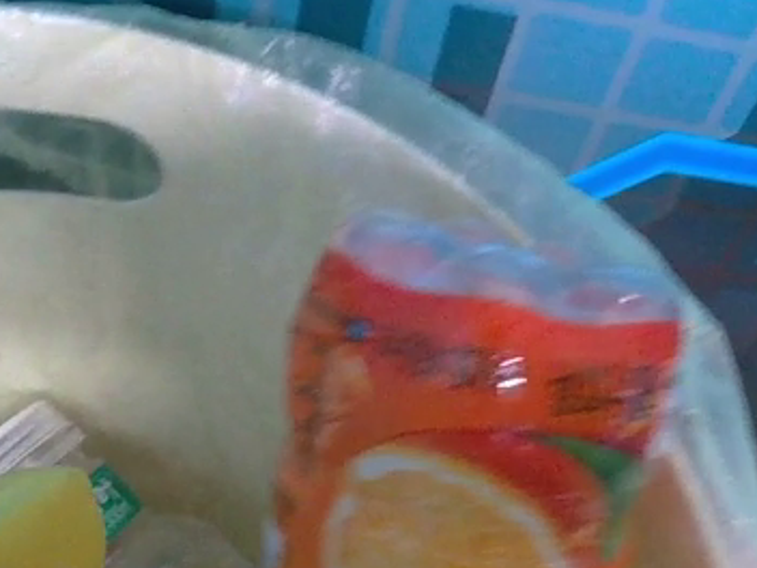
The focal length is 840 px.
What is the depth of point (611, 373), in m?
0.117
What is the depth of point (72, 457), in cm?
25.9
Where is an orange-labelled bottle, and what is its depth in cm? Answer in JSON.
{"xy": [459, 489], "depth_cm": 11.2}
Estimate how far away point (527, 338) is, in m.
0.113
